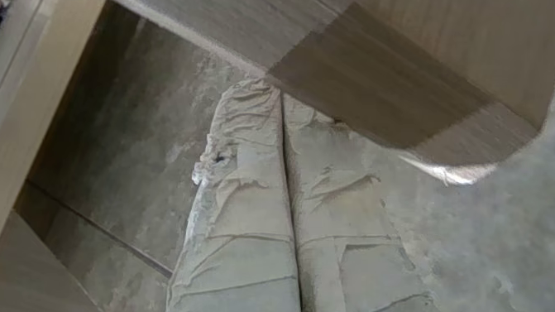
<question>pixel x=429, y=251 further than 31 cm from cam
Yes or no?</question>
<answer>no</answer>
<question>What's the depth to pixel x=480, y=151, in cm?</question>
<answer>10.9 cm.</answer>
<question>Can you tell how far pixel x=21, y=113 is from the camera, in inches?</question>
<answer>That's 18.9 in.</answer>
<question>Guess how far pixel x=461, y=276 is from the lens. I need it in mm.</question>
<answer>Somewhere near 207 mm.</answer>
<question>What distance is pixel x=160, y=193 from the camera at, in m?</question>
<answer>Its depth is about 0.464 m.</answer>
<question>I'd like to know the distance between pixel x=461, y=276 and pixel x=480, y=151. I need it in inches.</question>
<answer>Roughly 4.4 in.</answer>
